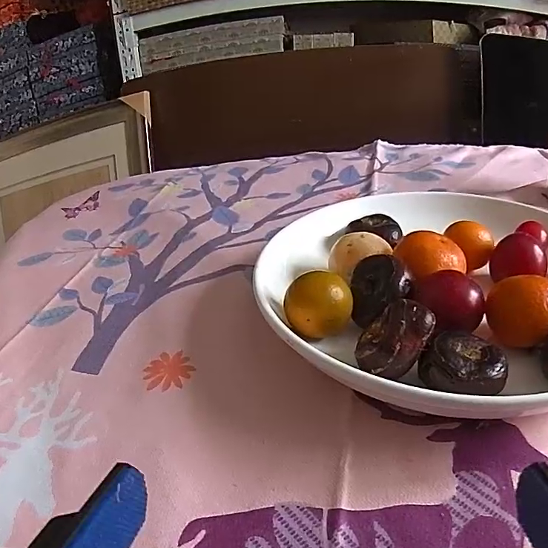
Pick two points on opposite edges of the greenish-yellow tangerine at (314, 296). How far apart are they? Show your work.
True size ≈ 3.6 cm
Edges: (307, 272), (327, 336)
Apparent size = √((327 - 307)² + (336 - 272)²) = 67 px
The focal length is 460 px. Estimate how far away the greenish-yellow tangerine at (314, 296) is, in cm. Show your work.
Depth = focal length · true size / apparent size = 460 · 3.6 / 67 = 24.7 cm
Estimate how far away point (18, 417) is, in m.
0.22
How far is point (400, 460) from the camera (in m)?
0.20
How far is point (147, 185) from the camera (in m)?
0.53
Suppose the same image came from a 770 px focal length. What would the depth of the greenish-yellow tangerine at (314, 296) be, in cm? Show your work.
Depth = focal length · true size / apparent size = 770 · 3.6 / 67 = 41.4 cm
